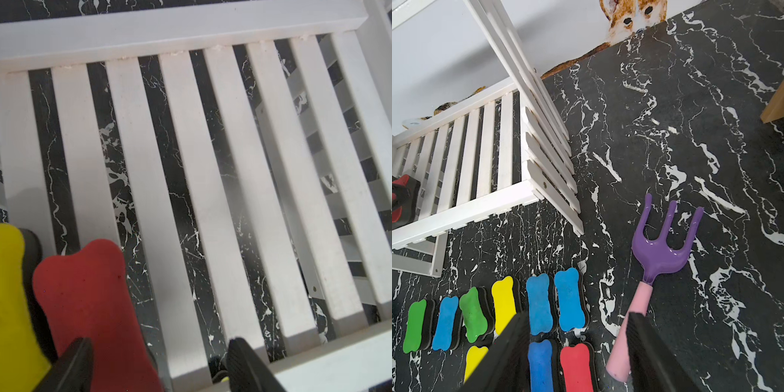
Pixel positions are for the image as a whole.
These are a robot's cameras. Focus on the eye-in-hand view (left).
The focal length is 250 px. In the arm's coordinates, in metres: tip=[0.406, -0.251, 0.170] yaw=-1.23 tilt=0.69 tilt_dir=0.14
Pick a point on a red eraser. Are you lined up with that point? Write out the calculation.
Red eraser: at (90, 313)
Spot straight below the gripper: (153, 333)
Error right in the picture ≈ -0.028 m
Error up in the picture ≈ 0.013 m
Picture right, in the arm's axes = (cos(yaw), sin(yaw)) = (cos(-1.23), sin(-1.23)) = (0.334, -0.942)
Picture up, in the arm's axes = (-sin(yaw), cos(yaw)) = (0.942, 0.334)
Move = error right × picture right + error up × picture up = -0.028 × (0.334, -0.942) + 0.013 × (0.942, 0.334) = (0.003, 0.031) m
Target = tip + move = (0.406, -0.251) + (0.003, 0.031) = (0.409, -0.220) m
Distance to move = √(0.003² + 0.031²) = 0.031 m
Lined up (within 0.02 m)? 0.031 ≥ 0.02, so no
